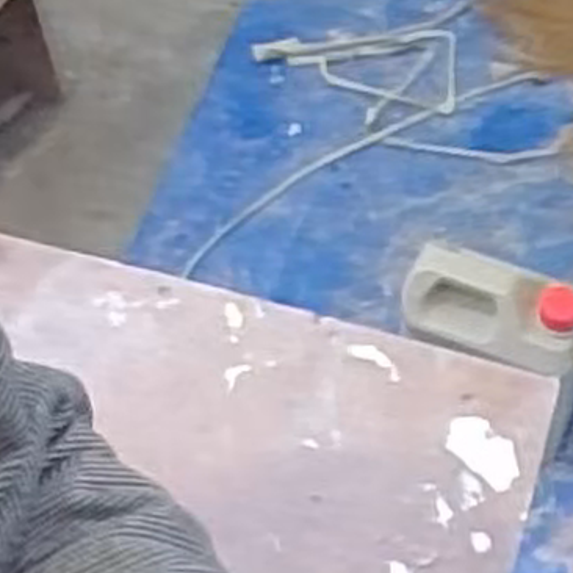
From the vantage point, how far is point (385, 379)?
680 millimetres

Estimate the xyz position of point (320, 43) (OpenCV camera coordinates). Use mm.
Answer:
(47, -337, 1647)

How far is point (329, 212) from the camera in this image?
1.494 metres

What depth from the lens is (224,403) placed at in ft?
2.226

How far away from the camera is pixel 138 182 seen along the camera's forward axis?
153.1cm

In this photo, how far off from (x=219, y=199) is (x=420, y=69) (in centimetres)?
33.7

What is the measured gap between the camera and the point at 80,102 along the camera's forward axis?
62.91 inches

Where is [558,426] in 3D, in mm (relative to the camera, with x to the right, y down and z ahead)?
(293, 150, 1304)

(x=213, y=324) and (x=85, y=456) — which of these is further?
(x=213, y=324)

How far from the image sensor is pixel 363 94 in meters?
1.594

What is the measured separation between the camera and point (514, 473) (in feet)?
2.113

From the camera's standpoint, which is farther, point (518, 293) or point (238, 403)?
point (518, 293)

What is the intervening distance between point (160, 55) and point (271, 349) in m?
1.043

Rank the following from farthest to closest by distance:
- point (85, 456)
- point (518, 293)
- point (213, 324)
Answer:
point (518, 293) > point (213, 324) > point (85, 456)

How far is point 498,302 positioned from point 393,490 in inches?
21.07

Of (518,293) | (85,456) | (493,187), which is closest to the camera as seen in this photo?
(85,456)

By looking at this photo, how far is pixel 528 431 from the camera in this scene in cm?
65.8

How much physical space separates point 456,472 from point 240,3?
3.717 feet

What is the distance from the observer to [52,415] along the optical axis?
1.231 feet

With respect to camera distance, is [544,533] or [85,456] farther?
[544,533]

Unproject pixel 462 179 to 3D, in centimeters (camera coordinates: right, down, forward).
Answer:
(22.2, -13.5, 150.5)

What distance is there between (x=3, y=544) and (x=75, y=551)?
2.1 cm

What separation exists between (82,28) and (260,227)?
44.3 centimetres
